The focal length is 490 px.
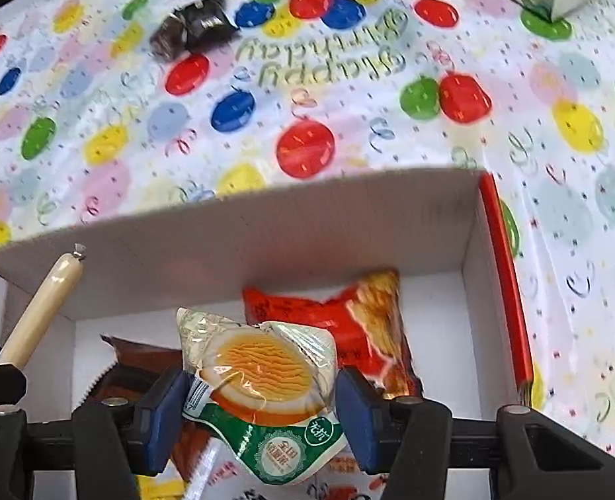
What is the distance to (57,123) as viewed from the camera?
0.431 metres

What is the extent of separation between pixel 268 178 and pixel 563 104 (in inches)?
9.33

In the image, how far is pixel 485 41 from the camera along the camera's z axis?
37.3cm

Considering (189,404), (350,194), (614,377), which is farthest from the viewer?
(614,377)

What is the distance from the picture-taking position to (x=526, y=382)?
172 mm

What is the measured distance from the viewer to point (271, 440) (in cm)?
13.0

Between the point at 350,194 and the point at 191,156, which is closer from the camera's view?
the point at 350,194

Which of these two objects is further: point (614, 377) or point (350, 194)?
point (614, 377)

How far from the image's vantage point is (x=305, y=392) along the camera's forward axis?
0.440 feet

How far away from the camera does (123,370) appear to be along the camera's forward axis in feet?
0.856

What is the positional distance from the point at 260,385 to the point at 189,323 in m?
0.032

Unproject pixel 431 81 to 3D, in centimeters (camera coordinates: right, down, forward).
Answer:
(9.8, -13.0, 36.1)

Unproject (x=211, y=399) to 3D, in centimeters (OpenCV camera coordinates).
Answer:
(-2.6, 4.2, 13.3)

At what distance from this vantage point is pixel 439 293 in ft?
0.976

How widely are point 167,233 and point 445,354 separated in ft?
0.566

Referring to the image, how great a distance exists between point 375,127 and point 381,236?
12.6cm

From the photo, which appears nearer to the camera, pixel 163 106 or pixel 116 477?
pixel 116 477

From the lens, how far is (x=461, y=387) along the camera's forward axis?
0.892ft

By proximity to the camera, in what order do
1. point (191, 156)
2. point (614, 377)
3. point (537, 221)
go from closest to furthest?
point (614, 377), point (537, 221), point (191, 156)

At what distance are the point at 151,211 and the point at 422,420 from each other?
0.176 m

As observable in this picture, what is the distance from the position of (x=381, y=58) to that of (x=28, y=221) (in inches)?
13.13

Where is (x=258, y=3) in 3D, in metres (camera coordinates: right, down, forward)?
(-0.044, -0.243, 0.445)

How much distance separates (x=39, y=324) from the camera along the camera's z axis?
17.8 centimetres
